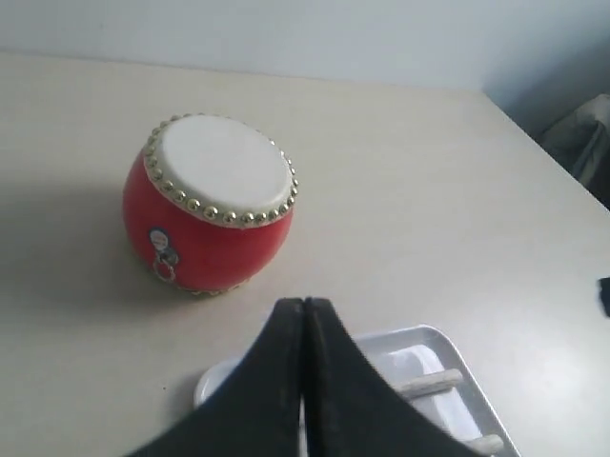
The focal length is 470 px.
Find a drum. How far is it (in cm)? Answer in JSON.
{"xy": [211, 190], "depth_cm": 33.4}
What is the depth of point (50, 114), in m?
0.477
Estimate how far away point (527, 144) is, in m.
0.937
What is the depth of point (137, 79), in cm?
57.9
